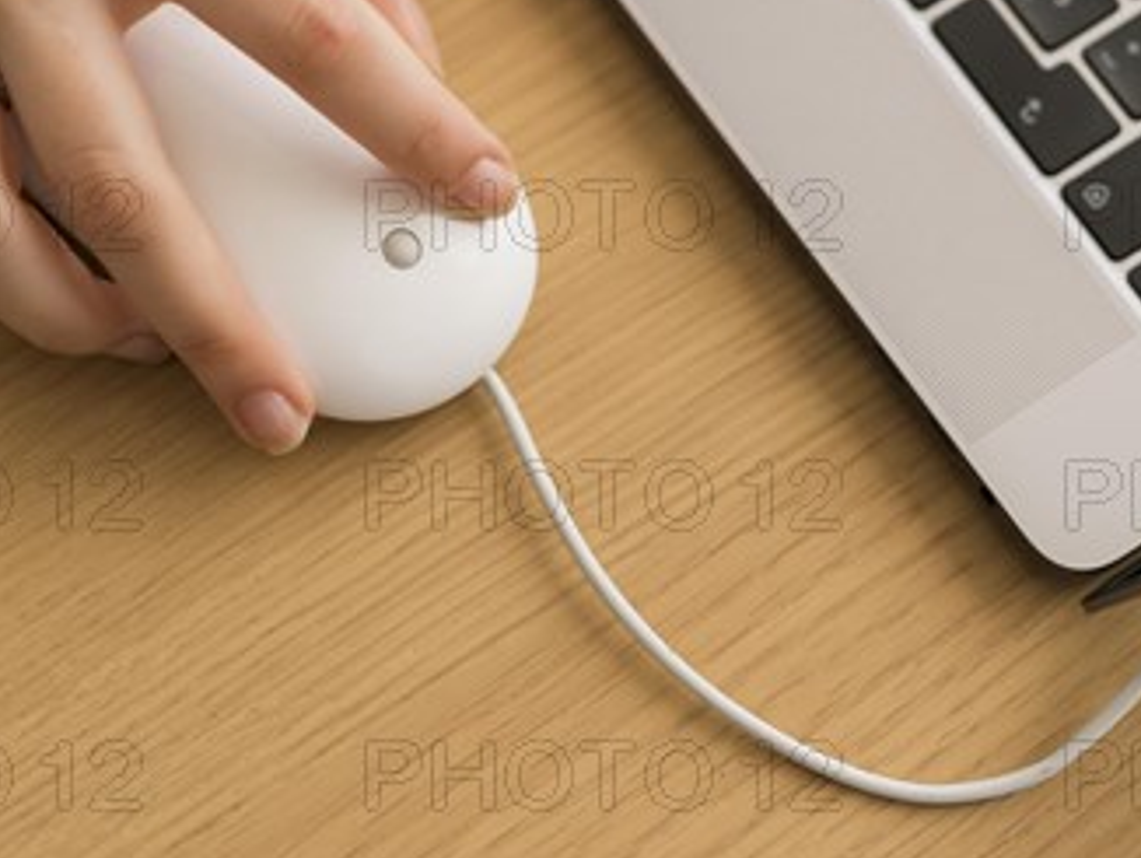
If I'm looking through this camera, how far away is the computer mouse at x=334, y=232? 25.3 in
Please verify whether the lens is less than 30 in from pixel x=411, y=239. Yes
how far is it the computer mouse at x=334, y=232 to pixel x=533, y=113 2.4 in
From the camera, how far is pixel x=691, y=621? 25.5 in
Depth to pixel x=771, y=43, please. 26.6 in
